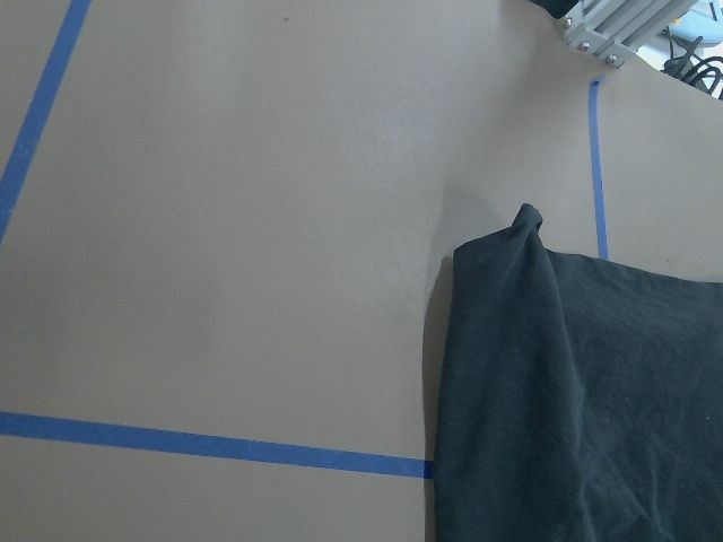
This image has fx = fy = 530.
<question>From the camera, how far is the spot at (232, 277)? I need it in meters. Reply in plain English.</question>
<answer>Looking through the camera, the spot at (232, 277) is about 0.297 meters away.</answer>
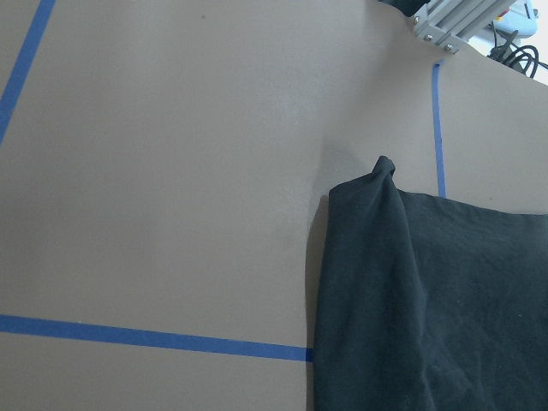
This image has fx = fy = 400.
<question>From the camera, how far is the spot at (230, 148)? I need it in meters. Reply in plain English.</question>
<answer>Looking through the camera, the spot at (230, 148) is about 0.340 meters away.</answer>
